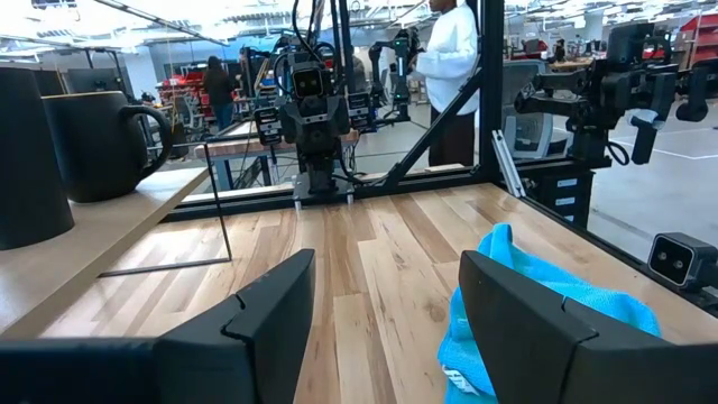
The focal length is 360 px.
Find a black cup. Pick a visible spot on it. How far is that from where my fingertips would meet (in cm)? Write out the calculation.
Where the fingertips would meet: pixel (395, 268), depth ~ 11.0 cm
Black cup: pixel (101, 147), depth ~ 37.0 cm
Ahead = object depth - fingertip depth = 37.0 - 11.0 = 26.0 cm
Right of the fingertips ~ -27.8 cm
Down from the fingertips ~ -7.8 cm
Distance = sqrt(ahead**2 + right**2 + down**2) = sqrt(26.0**2 + (-27.8)**2 + (-7.8)**2) = 38.9 cm
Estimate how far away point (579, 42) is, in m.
4.109
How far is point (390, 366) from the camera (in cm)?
32.7
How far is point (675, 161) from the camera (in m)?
3.253
